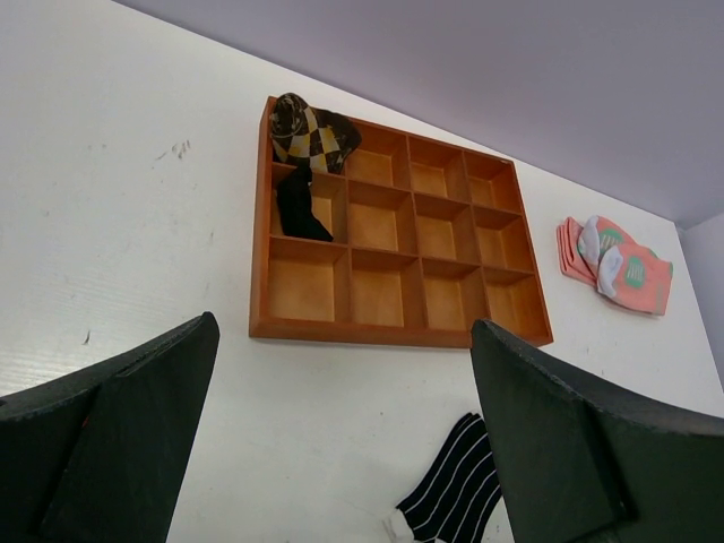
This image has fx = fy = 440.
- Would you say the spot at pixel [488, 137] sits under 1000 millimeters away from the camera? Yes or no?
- Yes
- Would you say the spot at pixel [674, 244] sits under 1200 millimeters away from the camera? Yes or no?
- Yes
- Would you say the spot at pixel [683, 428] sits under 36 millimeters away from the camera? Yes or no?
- No
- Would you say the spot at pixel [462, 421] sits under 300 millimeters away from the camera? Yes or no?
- No
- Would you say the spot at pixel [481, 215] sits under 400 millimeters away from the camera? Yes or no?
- No
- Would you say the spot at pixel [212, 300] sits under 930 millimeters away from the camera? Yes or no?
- Yes
